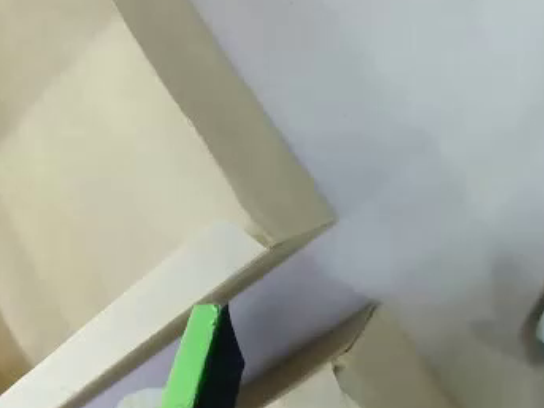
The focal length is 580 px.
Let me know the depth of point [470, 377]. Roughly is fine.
23 cm
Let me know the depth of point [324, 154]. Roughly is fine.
24 cm
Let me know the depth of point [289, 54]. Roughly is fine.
25 cm
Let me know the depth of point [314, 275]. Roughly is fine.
25 cm
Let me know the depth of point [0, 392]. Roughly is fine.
26 cm
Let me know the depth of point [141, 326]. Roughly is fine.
17 cm
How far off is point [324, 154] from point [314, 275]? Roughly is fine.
5 cm
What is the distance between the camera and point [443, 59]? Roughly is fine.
23 cm
